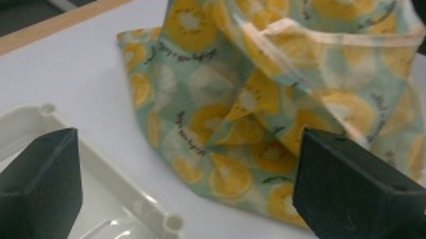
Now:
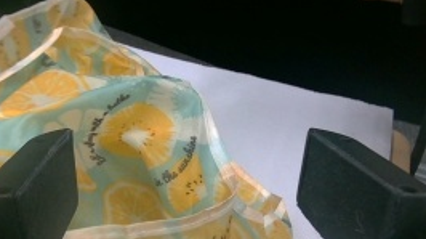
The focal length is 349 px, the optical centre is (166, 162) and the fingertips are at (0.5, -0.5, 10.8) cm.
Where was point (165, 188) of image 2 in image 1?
[366, 30]
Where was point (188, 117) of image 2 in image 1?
out of view
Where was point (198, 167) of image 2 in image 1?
[393, 22]
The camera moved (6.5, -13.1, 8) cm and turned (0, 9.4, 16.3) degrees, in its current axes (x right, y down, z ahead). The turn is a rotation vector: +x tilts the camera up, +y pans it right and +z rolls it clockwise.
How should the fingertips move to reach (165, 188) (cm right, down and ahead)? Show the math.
Match in image 1: (366, 30)
Lens distortion: small
Corrected for the turn = (366, 30) rotated by (0, -9.4, -16.3) degrees = (256, -1)
Disparity in y = -1 - 188 = -189 px
Pixels from centre = -1 - 162 = -163 px
Depth = (focal length * move down - pixels from centre * move ahead) / disparity = (349 * (-13.1) - (-163) * 8) / (-189) = (-4571.9 - (-1304)) / (-189) = -3267.9 / (-189) = 17.3 cm
Right of the camera = (x - centre x) * depth / focal length = (165 - 166) * 17.3 / 349 = 0.0 cm
Down from the camera = (y - centre y) * depth / focal length = (188 - 162) * 17.3 / 349 = 1.3 cm
Offset = (right, down, depth) - fingertips = (0.0, 1.3, 17.3) - (0.5, -0.5, 10.8) = (-0.5, 1.8, 6.5) cm
Between the fingers? no
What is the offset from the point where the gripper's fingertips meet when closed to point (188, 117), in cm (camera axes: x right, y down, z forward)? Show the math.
Match in image 1: out of view, so can't triangulate
Estimated depth: about 18.2 cm
Right of the camera = (x - centre x) * depth / focal length = (188 - 166) * 18.2 / 349 = 1.1 cm
Down from the camera = (y - centre y) * depth / focal length = (117 - 162) * 18.2 / 349 = -2.3 cm
Offset = (right, down, depth) - fingertips = (1.1, -2.3, 18.2) - (0.5, -0.5, 10.8) = (0.6, -1.8, 7.4) cm
Between the fingers? no
